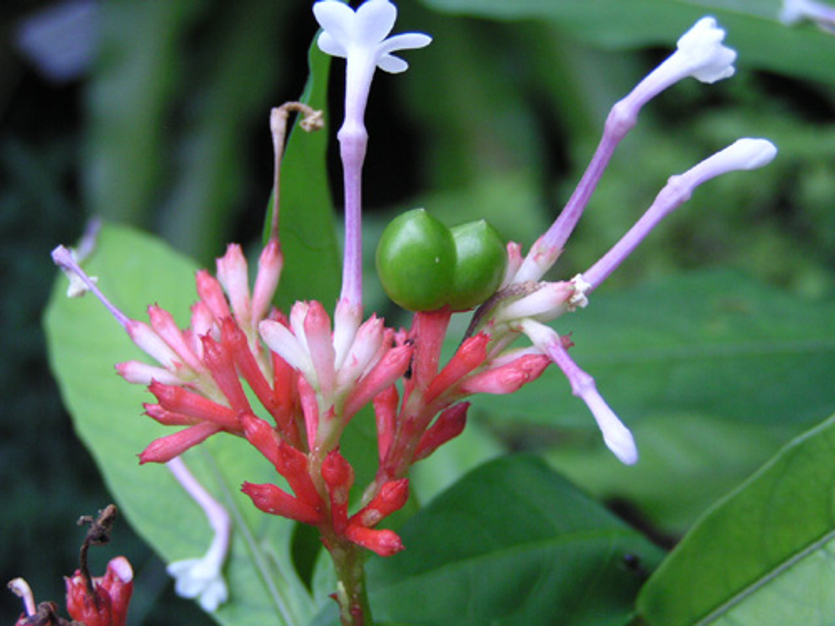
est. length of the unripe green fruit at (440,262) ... 1.0 cm.
